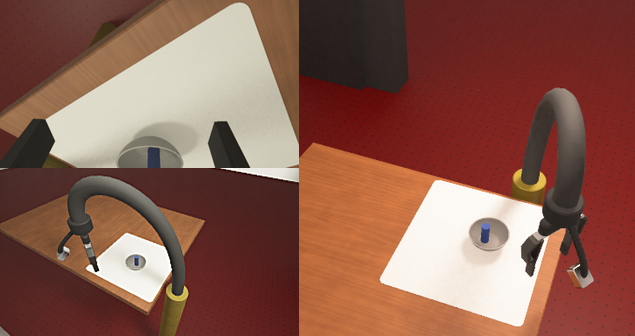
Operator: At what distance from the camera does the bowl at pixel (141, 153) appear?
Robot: 30.4 cm
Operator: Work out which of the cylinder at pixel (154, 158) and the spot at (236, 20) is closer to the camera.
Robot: the spot at (236, 20)
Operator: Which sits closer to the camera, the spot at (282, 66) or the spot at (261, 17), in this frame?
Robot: the spot at (261, 17)
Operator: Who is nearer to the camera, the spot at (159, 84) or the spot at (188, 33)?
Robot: the spot at (188, 33)
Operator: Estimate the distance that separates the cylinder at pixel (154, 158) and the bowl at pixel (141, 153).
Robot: 3.7 cm
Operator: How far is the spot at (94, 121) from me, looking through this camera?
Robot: 26.1 cm
